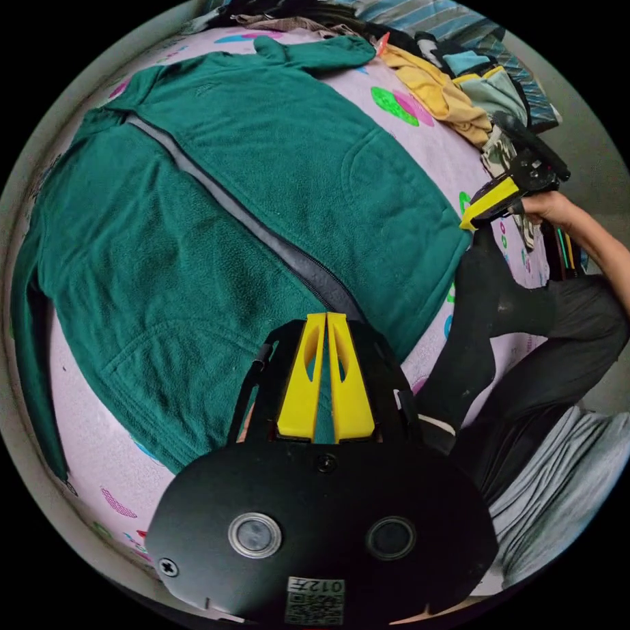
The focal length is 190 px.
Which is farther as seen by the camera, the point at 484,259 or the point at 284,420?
the point at 484,259

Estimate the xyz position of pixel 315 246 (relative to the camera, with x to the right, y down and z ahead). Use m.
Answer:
(0.000, -0.074, 0.200)

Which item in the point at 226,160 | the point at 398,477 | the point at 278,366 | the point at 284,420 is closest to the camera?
the point at 398,477

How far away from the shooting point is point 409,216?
23.2cm

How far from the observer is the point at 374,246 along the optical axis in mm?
220

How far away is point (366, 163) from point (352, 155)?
22mm

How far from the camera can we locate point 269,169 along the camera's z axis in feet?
0.60

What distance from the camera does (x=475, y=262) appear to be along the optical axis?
238mm

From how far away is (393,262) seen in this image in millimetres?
228

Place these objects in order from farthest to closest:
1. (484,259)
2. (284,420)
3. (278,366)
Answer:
(484,259)
(278,366)
(284,420)

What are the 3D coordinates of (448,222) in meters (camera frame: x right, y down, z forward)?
(0.222, -0.157, 0.253)

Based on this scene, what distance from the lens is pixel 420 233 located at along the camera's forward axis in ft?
0.78

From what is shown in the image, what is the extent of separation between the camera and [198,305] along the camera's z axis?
16.5cm

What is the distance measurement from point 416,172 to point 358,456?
35.1 centimetres

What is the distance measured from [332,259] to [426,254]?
5.89 inches

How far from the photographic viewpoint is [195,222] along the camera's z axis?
163 millimetres

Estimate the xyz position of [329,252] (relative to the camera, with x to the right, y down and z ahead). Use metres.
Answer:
(0.015, -0.069, 0.205)

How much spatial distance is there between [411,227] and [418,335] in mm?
153

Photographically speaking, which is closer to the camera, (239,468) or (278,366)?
(239,468)

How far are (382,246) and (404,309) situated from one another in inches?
3.37

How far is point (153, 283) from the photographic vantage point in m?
0.15

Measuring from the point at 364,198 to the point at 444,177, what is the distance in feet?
0.88
